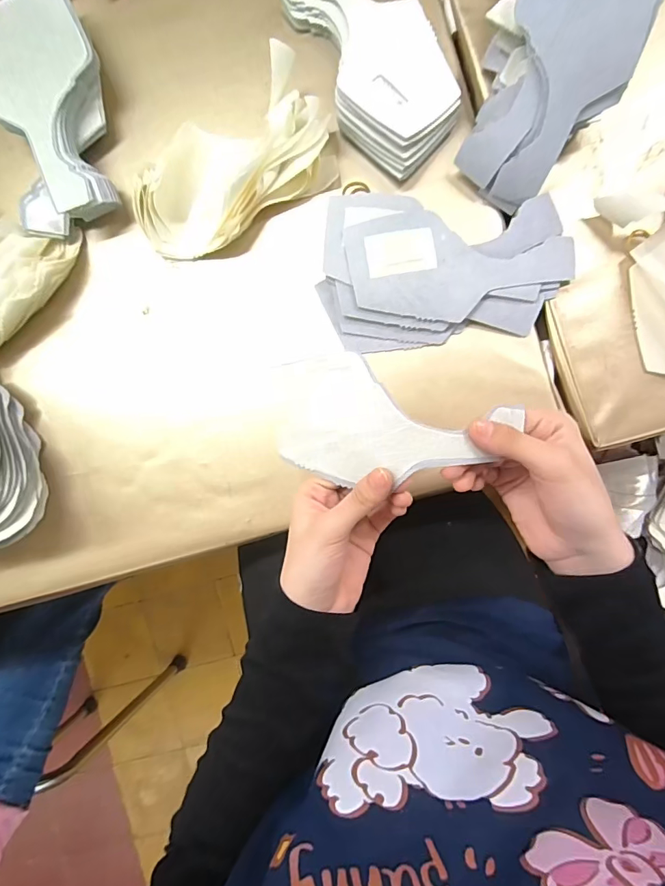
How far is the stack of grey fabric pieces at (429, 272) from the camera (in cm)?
37.4
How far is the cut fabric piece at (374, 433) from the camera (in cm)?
29.6
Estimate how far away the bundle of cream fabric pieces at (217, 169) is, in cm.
38.1
